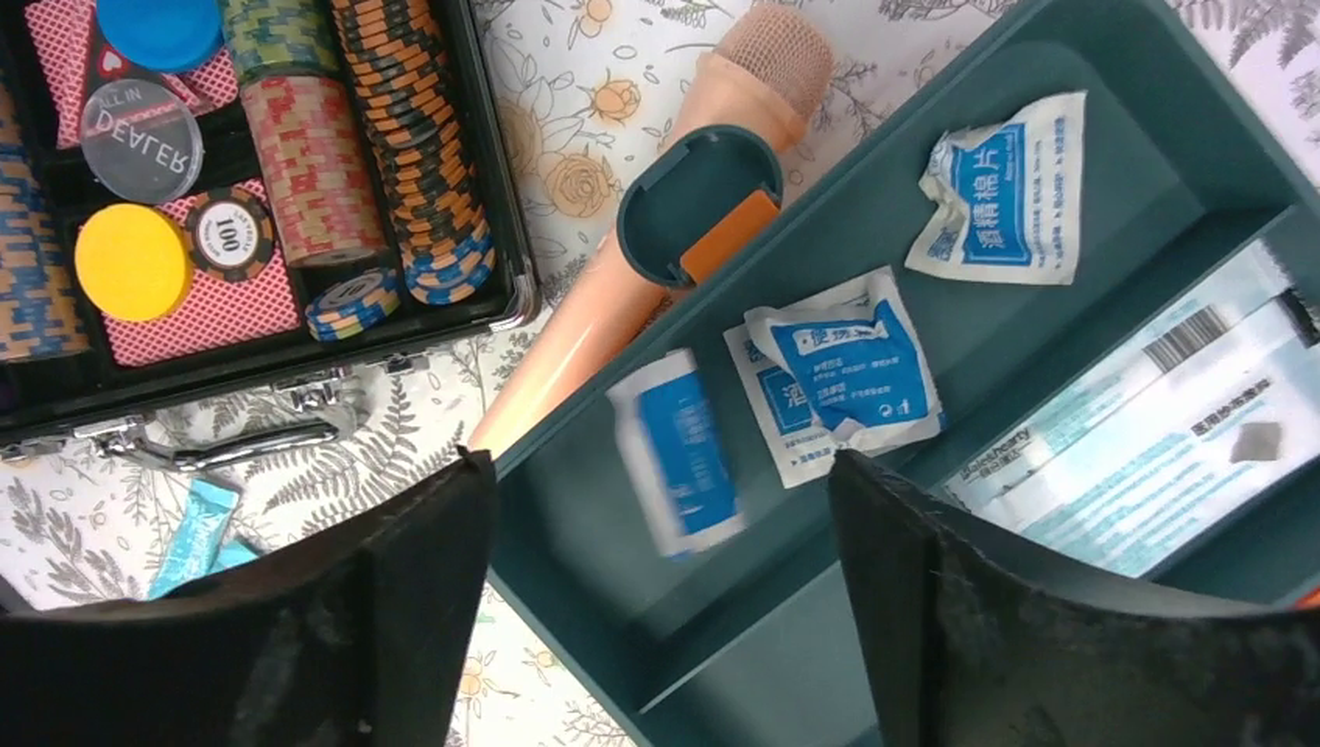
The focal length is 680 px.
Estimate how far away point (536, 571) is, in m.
0.191
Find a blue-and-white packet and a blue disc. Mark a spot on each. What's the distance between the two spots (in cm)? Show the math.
Blue-and-white packet: pixel (1001, 179), depth ≈ 18.0 cm
Blue disc: pixel (153, 38), depth ≈ 27.6 cm
Difference across the image ≈ 31.6 cm
Depth difference = 27.6 - 18.0 = 9.6 cm
Total distance = √(difference across the image² + depth difference²) = √(31.6² + 9.6²) = 33.0 cm
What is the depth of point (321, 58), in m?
0.260
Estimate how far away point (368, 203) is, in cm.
27.0
